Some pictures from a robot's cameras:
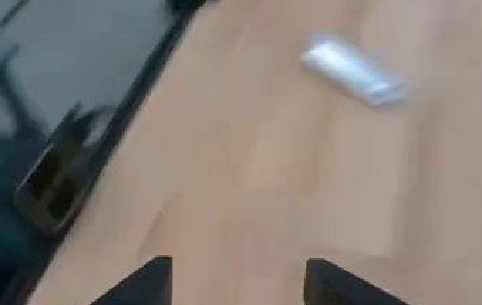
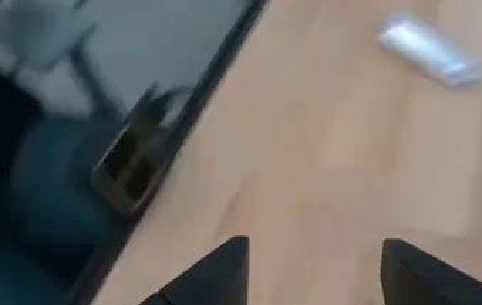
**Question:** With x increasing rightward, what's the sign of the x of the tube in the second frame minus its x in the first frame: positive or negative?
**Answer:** Positive

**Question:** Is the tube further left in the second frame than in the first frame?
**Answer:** No

